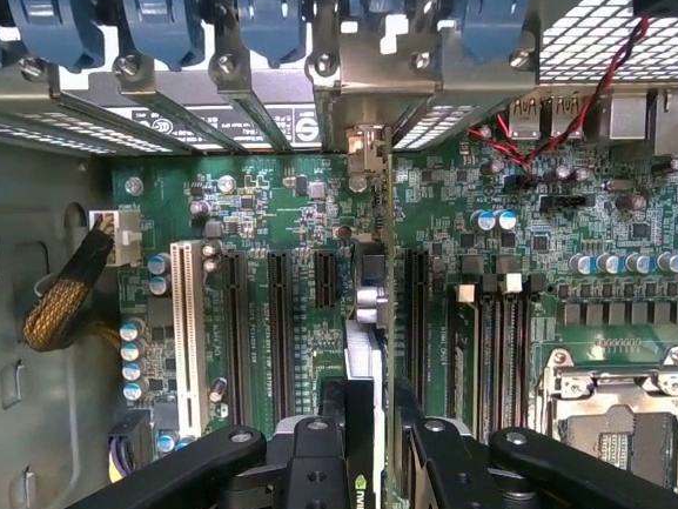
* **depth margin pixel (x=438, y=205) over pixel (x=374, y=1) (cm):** 11.9
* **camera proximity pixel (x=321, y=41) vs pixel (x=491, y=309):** pixel (x=321, y=41)
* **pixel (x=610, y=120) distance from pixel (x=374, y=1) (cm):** 13.4
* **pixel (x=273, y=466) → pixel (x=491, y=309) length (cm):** 13.7
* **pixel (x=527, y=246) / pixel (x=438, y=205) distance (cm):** 4.4
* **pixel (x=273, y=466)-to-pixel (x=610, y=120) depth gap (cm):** 7.5
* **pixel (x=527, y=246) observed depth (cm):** 21.0
